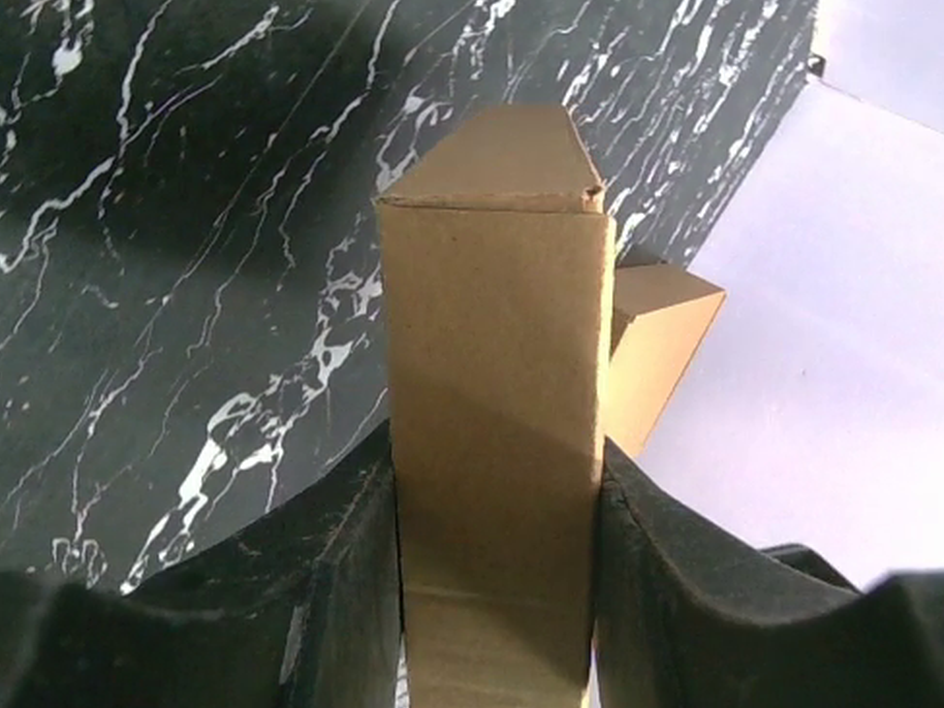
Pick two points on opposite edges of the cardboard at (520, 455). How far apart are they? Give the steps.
True span ≈ 3.2 cm
Edge pixels: (393, 463), (602, 451)
Apparent span = √((602 − 393)² + (463 − 451)²) = 209 px
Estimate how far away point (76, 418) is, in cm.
22.8
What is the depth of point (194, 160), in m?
0.214
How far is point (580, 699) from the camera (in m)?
0.131
